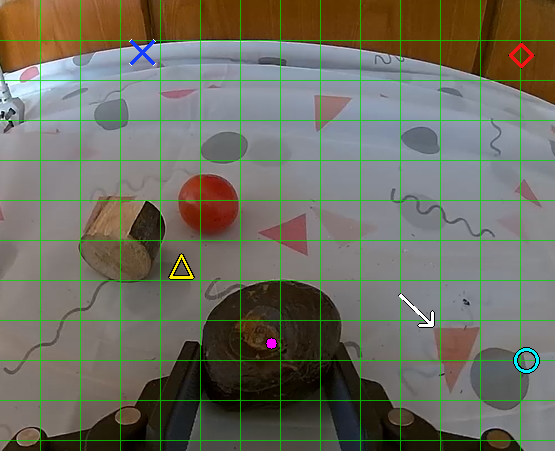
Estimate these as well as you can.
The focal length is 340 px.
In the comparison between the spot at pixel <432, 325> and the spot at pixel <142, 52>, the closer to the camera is the spot at pixel <432, 325>.
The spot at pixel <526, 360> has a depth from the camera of 116 mm.
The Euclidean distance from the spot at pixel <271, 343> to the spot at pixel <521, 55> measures 444 mm.
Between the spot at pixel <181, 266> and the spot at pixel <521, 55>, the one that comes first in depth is the spot at pixel <181, 266>.
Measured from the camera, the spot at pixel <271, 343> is 100 mm away.
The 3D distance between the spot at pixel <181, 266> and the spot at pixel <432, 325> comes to 114 mm.
